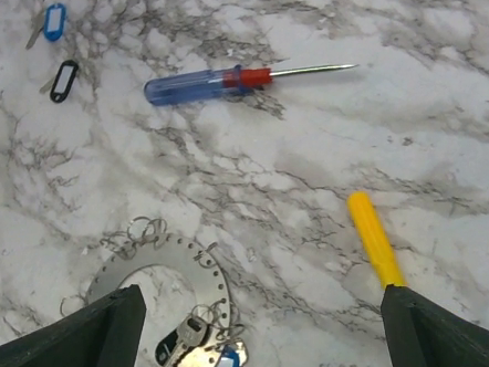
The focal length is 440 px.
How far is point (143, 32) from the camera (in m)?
0.43
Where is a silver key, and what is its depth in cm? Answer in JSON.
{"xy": [191, 331], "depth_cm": 32.8}
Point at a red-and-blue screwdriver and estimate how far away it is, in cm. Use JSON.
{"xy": [209, 83], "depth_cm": 37.0}
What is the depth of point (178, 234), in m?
0.36
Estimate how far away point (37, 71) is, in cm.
46.9
